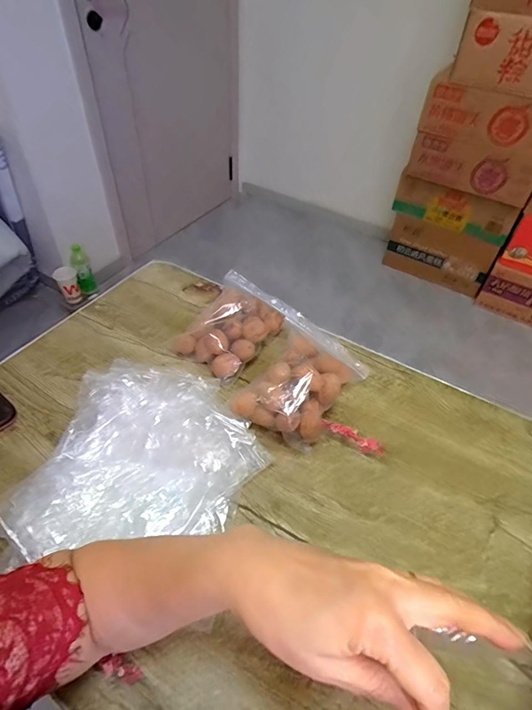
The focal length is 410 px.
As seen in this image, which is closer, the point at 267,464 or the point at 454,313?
the point at 267,464

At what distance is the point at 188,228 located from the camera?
2064mm

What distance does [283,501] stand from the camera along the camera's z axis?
475 mm

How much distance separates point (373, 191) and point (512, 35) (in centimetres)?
69.6

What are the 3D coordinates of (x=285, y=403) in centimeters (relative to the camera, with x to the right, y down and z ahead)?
(2.3, 5.9, 50.2)

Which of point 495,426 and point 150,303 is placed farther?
point 150,303

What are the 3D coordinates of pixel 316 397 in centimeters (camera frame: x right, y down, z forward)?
(6.4, 5.4, 52.5)

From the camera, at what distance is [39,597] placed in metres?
0.288

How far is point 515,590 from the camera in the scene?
0.422 meters

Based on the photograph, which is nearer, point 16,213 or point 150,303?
point 150,303

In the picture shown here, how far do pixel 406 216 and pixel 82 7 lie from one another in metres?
1.326

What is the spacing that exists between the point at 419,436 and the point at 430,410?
50 mm

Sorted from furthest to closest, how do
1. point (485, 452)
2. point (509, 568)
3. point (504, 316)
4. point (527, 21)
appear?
point (504, 316)
point (527, 21)
point (485, 452)
point (509, 568)

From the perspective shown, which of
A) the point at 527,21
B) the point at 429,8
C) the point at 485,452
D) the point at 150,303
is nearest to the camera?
the point at 485,452

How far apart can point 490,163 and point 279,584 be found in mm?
1653

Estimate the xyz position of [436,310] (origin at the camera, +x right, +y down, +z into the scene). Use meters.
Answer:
(0.692, -0.181, 1.658)

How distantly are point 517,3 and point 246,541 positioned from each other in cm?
161.0

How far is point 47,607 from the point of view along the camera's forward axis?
0.286m

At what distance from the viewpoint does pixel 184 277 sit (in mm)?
736

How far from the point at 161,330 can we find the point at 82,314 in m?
0.133

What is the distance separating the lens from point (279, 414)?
0.503 meters

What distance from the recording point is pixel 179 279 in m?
0.734

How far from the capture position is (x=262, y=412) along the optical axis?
50.9 cm
